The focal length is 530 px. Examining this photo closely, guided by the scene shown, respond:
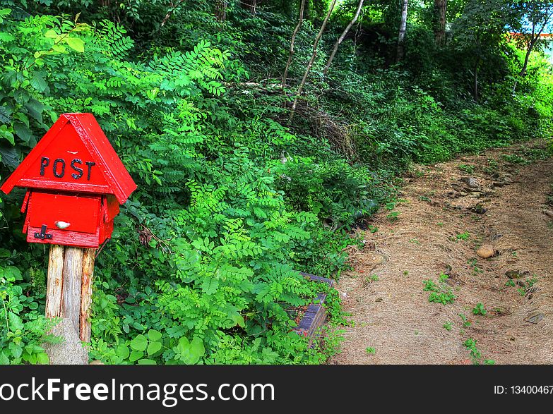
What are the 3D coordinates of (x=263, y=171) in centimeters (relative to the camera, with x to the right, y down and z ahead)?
(-15, -40, 588)

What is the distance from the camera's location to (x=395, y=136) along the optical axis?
11380 mm

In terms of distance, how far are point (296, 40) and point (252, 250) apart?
9.28 m

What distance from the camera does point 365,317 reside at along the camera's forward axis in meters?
5.23

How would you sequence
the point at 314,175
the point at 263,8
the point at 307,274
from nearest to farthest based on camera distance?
the point at 307,274 < the point at 314,175 < the point at 263,8

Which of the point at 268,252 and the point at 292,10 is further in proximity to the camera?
the point at 292,10

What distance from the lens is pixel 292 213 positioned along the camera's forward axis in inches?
198

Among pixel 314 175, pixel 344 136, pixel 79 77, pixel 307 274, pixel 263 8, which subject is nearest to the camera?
pixel 79 77

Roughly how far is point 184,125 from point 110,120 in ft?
2.99

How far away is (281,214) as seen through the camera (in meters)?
5.72

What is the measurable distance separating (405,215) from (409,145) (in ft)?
12.5

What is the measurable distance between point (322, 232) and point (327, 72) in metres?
7.03

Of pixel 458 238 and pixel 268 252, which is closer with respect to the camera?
pixel 268 252

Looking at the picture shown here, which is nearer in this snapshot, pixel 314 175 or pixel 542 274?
pixel 542 274

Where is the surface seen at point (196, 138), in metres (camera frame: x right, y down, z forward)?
(-0.79, -0.68, 5.23)

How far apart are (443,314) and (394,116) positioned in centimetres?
820

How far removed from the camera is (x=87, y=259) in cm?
310

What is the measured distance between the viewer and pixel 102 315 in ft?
11.6

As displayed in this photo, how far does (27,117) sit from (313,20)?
1383cm

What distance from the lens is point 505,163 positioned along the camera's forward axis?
1162 cm

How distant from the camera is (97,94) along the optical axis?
4.49m

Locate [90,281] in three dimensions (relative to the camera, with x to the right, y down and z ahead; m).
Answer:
(-1.11, 0.44, 3.16)

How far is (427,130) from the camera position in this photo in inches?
503
